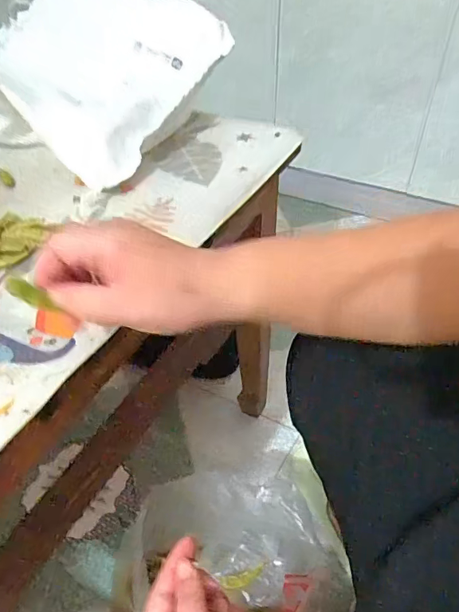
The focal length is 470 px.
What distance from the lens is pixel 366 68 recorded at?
0.716 meters

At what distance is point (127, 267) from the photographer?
0.270 meters

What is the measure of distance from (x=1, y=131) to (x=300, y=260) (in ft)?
1.352

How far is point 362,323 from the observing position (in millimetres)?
321

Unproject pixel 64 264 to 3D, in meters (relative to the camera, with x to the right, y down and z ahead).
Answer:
(-0.095, -0.023, 0.277)

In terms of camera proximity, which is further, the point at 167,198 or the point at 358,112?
the point at 358,112

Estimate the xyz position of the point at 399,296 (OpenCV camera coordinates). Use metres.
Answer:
(0.111, -0.005, 0.312)

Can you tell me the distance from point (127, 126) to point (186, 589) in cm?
42.5

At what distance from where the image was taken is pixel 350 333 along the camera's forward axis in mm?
329

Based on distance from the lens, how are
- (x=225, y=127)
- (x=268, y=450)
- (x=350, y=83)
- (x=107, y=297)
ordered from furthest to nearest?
(x=268, y=450)
(x=350, y=83)
(x=225, y=127)
(x=107, y=297)

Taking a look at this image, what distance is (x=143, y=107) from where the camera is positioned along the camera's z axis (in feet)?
1.683

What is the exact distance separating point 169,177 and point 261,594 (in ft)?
1.694

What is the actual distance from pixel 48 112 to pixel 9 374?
0.920ft

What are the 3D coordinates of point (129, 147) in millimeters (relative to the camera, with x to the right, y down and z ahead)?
(-99, -151, 492)

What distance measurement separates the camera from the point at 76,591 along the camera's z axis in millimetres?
641

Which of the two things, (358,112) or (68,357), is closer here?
(68,357)

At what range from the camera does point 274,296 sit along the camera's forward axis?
29.3 centimetres

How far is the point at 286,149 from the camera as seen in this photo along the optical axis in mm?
563

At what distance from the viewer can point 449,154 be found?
2.925 feet

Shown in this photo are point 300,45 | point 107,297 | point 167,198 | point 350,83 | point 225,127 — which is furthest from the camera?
point 350,83

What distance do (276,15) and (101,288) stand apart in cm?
46.3

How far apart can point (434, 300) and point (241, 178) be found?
0.254 m

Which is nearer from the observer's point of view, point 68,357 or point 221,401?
point 68,357
